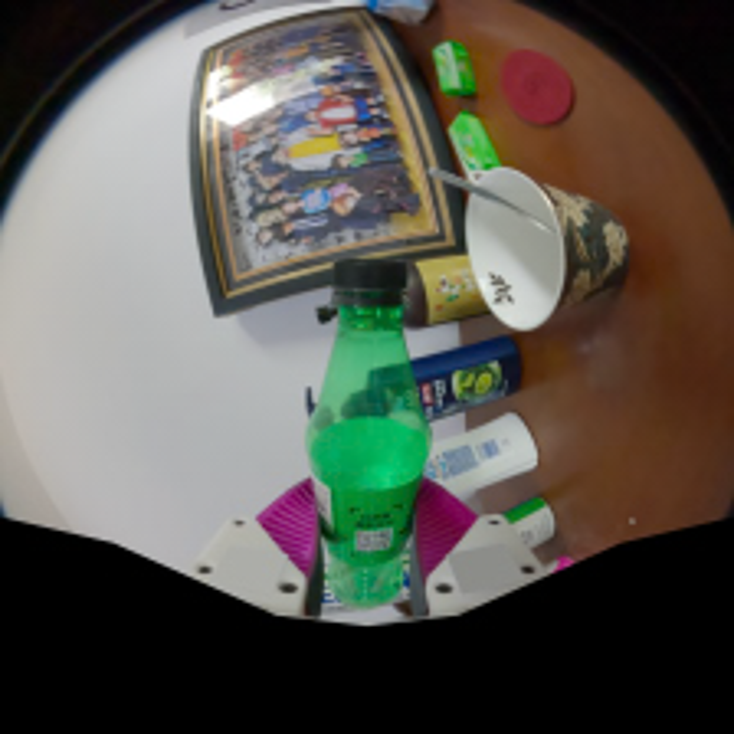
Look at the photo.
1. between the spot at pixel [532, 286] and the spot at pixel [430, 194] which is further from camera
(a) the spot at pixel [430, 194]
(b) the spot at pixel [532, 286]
a
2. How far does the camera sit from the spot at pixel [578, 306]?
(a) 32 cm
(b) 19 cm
b
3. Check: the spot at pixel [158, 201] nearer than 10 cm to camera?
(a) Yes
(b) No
b
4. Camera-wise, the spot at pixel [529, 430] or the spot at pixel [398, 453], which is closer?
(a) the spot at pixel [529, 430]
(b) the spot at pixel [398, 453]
b
